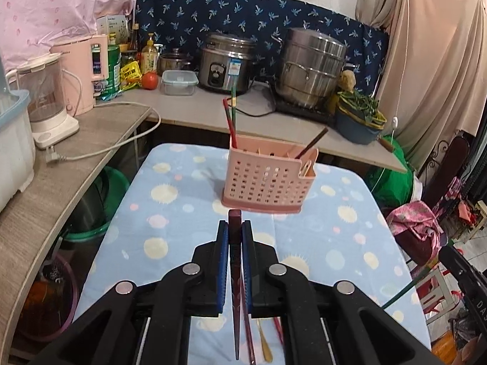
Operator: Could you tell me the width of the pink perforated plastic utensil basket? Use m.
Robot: 0.180 meters
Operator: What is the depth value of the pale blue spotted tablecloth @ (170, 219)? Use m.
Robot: 0.423 meters
